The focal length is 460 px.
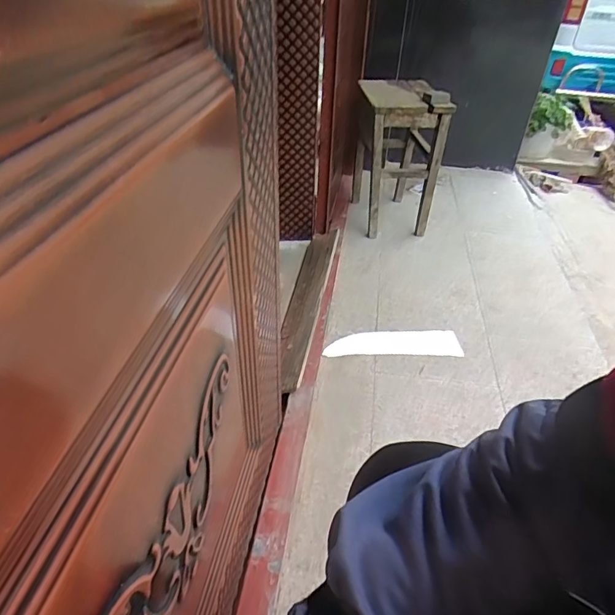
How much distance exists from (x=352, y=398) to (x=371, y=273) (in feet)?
1.639

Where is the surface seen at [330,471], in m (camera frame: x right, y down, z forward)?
(0.045, 0.322, 0.904)

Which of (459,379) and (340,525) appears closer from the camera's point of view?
(340,525)

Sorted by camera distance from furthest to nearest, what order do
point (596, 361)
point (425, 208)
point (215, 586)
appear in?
point (425, 208) → point (596, 361) → point (215, 586)

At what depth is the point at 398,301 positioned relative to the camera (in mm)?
1331

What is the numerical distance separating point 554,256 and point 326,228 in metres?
0.821

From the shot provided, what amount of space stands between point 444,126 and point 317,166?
40.2 centimetres

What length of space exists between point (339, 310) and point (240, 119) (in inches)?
34.13

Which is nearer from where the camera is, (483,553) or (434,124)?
(483,553)

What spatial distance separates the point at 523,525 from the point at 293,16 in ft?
4.048

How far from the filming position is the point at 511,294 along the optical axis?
4.516 feet

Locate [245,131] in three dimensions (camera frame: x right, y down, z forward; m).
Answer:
(-0.065, -0.184, 0.478)

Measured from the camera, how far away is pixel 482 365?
1.146 metres

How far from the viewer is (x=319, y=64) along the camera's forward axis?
124.0 cm

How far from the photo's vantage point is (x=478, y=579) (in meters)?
0.300

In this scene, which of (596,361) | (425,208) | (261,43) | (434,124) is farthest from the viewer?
(425,208)

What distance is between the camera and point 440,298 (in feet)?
4.448

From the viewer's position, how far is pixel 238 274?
1.768 ft

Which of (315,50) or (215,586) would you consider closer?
(215,586)

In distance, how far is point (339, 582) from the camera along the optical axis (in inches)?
12.27

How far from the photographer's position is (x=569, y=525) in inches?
11.44

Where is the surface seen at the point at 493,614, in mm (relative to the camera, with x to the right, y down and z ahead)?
(124, 205, 307)

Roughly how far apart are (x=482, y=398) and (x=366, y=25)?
1.236 meters
